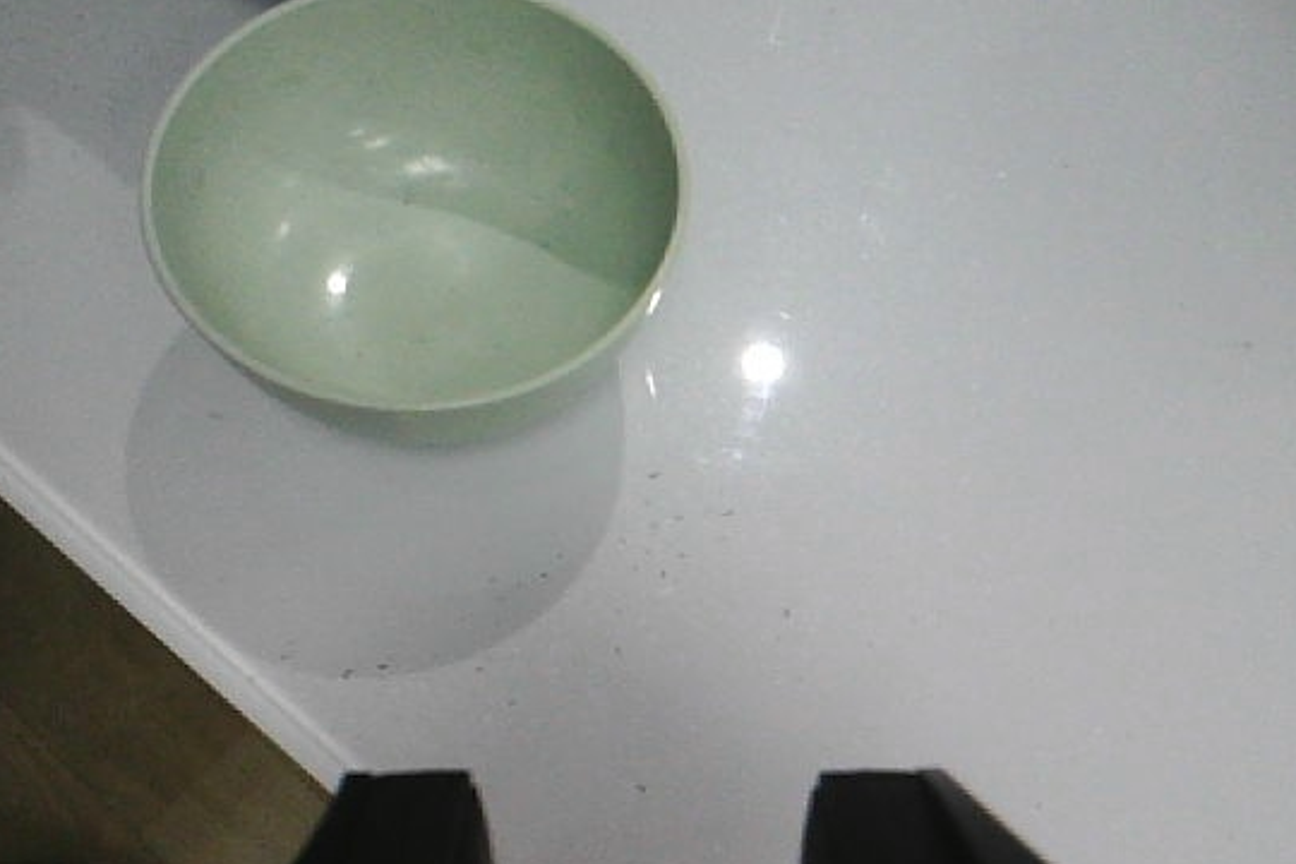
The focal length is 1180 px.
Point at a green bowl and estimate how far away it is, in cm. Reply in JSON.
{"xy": [411, 198], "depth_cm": 34.5}
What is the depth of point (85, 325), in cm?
33.9
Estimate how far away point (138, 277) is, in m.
0.35
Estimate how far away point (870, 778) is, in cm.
10.9
